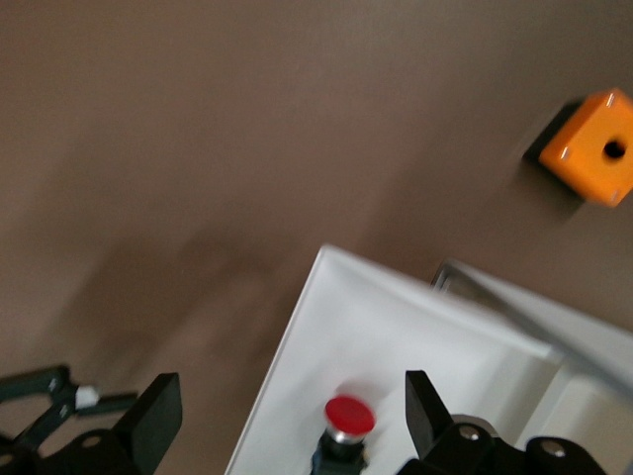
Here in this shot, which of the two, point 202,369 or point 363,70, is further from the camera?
point 202,369

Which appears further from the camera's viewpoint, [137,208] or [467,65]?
[137,208]

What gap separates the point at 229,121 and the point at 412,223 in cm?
22.8

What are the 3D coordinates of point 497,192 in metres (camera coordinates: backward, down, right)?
(-0.421, -0.051, 0.197)

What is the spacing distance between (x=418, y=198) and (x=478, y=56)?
15.6 cm

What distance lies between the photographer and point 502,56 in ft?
1.280

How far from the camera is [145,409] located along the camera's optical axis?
121mm

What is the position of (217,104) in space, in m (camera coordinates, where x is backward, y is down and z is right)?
(-0.401, -0.142, -0.107)

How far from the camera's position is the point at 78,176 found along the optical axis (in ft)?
1.368

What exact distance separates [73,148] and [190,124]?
131 millimetres

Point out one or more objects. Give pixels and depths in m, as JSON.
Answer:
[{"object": "red button", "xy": [348, 422], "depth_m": 0.304}]

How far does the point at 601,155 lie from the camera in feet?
1.150

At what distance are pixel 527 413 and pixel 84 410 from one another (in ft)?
1.262

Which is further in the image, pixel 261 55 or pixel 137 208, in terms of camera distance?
pixel 137 208

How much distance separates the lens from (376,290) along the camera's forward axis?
0.959ft

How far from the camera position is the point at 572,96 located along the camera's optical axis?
1.306 ft

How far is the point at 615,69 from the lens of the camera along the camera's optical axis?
1.288ft

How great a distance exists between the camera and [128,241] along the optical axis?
433mm
